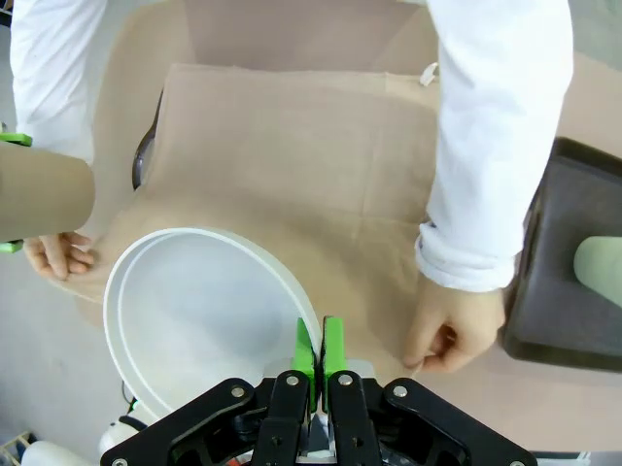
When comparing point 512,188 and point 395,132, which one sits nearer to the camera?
point 512,188

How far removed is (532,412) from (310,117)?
528 mm

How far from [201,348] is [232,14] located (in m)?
0.490

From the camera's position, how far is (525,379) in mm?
408

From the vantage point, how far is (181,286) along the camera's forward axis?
6.71 inches

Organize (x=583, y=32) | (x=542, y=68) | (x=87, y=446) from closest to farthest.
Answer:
1. (x=542, y=68)
2. (x=583, y=32)
3. (x=87, y=446)

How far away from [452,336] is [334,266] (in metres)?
0.169

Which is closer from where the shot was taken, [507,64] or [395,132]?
[507,64]

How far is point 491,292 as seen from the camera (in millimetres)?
263

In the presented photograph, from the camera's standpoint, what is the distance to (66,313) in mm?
1731

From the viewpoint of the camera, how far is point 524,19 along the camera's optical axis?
14.7 centimetres

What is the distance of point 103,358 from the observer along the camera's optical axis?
5.547ft

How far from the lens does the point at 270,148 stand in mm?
451

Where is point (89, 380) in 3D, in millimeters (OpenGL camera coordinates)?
(-1357, -851, -1743)

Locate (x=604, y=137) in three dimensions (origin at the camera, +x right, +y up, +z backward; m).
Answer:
(0.405, 0.144, -0.353)

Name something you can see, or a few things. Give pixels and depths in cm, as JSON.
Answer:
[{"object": "white bowl", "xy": [193, 320], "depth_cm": 17.7}]

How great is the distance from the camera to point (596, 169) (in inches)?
14.13

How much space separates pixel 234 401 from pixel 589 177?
1.623 ft
